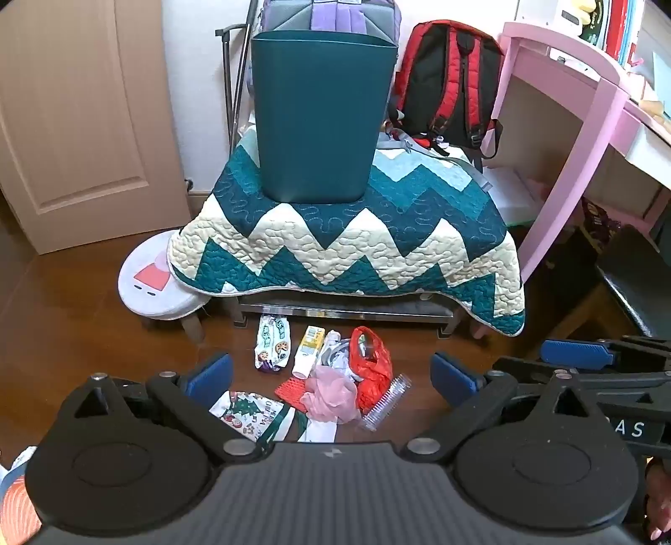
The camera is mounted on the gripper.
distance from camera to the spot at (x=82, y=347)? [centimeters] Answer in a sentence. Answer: The camera sees the spot at (x=82, y=347) at a depth of 71 cm.
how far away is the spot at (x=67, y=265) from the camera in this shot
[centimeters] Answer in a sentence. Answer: The picture puts the spot at (x=67, y=265) at a depth of 89 cm.
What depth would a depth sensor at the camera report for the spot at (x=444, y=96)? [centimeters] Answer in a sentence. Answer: Relative to the camera, the spot at (x=444, y=96) sits at a depth of 67 cm.
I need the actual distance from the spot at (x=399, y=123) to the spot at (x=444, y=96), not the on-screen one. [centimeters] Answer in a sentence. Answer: The 3D distance between the spot at (x=399, y=123) and the spot at (x=444, y=96) comes to 15 cm.
